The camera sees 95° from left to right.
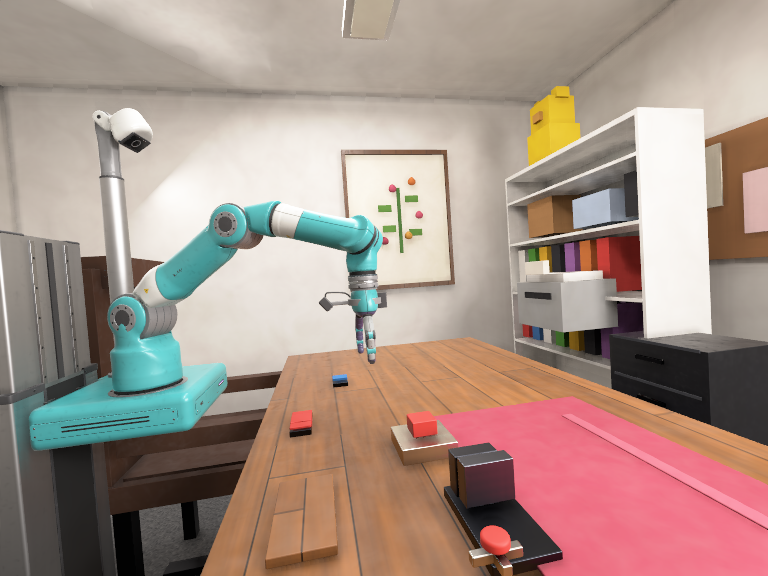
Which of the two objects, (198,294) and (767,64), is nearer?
(767,64)

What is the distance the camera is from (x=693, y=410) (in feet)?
4.958

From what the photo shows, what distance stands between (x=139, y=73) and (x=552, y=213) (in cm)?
317.2

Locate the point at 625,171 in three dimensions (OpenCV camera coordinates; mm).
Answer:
(1417, -683, 2059)

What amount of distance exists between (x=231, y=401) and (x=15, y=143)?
253.5 centimetres

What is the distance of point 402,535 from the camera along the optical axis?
478mm

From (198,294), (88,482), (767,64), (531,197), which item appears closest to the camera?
(88,482)

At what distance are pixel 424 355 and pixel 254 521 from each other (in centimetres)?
106.8

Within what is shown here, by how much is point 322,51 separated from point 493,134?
5.655 feet

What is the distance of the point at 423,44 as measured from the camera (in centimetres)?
245.4

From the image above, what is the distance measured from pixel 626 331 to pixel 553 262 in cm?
66.4

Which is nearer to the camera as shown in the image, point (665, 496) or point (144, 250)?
point (665, 496)

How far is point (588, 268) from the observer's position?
2197 millimetres

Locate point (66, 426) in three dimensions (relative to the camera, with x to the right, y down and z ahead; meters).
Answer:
(-0.601, 0.262, 0.664)

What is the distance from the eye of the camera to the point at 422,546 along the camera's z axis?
1.498 ft

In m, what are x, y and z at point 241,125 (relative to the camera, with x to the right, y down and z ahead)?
(-1.185, -1.351, 2.918)

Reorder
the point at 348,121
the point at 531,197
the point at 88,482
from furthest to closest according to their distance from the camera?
the point at 348,121
the point at 531,197
the point at 88,482

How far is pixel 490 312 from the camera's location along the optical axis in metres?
3.363

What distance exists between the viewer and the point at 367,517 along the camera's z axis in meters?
0.519

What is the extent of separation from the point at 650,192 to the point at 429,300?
6.061 ft

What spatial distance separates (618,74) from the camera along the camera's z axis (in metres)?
2.616

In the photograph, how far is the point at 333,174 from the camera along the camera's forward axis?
120.65 inches

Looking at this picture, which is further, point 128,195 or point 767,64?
point 128,195
